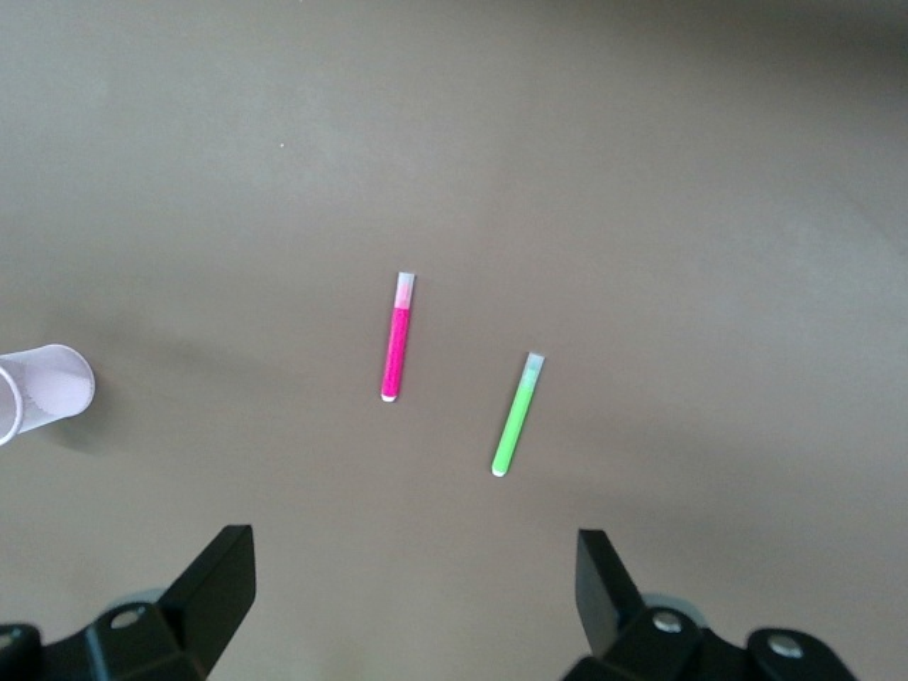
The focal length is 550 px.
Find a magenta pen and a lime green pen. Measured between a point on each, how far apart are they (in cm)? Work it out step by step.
Magenta pen: at (397, 356), depth ≈ 56.1 cm
Lime green pen: at (515, 416), depth ≈ 55.5 cm
Offset in the image plane ≈ 13.4 cm
Depth offset = 56.1 − 55.5 = 0.6 cm
Distance = √(offset in the image plane² + depth offset²) = √(13.4² + 0.6²) = 13.4 cm
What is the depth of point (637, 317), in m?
0.537
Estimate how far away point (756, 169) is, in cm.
50.7
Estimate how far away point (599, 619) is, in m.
0.125
